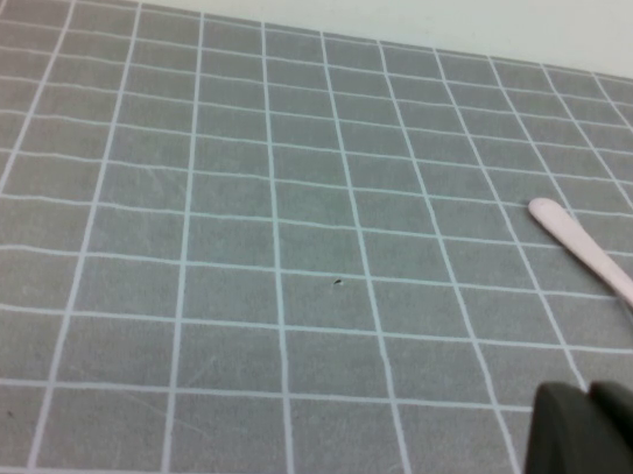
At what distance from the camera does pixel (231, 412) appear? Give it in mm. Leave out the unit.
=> 295
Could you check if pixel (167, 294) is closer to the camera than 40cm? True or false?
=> true
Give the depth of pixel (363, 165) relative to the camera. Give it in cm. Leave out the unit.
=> 44.5
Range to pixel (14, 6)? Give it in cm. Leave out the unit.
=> 49.6
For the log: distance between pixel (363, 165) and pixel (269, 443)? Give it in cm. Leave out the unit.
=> 20.9
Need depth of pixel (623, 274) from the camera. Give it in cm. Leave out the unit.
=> 41.1
